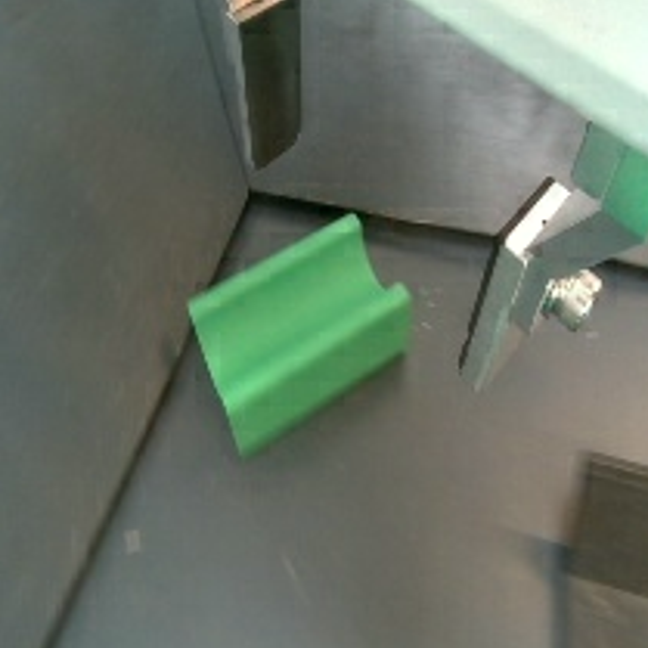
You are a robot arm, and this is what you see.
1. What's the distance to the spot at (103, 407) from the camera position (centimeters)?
23.8 cm
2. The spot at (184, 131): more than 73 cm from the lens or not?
no
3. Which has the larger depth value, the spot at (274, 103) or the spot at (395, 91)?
the spot at (395, 91)
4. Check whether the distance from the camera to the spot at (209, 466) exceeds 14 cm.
yes
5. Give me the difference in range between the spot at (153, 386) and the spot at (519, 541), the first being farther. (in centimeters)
4.2 cm
